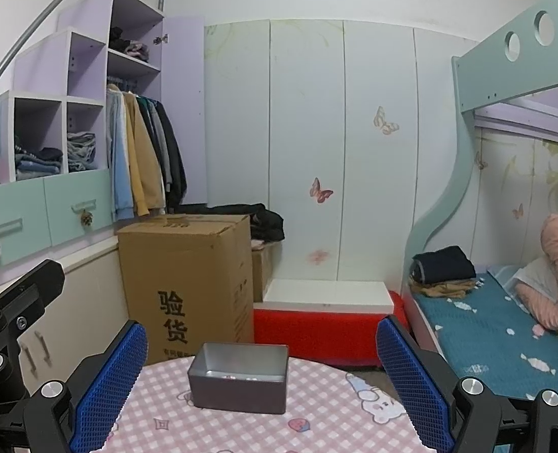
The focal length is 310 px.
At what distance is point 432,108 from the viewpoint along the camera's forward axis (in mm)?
1483

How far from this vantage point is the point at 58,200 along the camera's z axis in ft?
2.952

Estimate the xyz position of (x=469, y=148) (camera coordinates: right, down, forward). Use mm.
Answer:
(1054, -436, 1463)

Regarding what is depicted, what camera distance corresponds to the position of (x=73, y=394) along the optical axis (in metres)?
0.063

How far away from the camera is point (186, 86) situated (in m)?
1.571

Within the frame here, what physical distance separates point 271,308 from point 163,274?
0.610 m

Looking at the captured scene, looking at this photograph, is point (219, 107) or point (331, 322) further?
point (219, 107)

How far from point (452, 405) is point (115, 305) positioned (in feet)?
4.142

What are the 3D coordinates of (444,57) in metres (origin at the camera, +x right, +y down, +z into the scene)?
(0.946, -0.960, 1.402)

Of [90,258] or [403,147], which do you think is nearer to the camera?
[90,258]

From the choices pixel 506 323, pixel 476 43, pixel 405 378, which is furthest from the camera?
pixel 476 43

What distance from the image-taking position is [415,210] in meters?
1.616

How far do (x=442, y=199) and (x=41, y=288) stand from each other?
1.767 meters

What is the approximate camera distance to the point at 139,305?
3.730 feet

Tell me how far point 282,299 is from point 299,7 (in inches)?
63.73

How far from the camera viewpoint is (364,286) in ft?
5.470

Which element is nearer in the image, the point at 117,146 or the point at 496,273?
the point at 117,146

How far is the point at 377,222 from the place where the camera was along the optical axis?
166.6 centimetres

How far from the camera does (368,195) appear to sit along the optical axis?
5.391ft

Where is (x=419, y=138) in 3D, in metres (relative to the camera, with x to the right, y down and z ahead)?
(0.762, -0.481, 1.532)

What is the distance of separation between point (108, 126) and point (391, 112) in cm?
139.2

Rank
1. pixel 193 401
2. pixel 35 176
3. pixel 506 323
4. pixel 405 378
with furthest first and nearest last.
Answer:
1. pixel 506 323
2. pixel 35 176
3. pixel 193 401
4. pixel 405 378

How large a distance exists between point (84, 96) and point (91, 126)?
6.31 inches
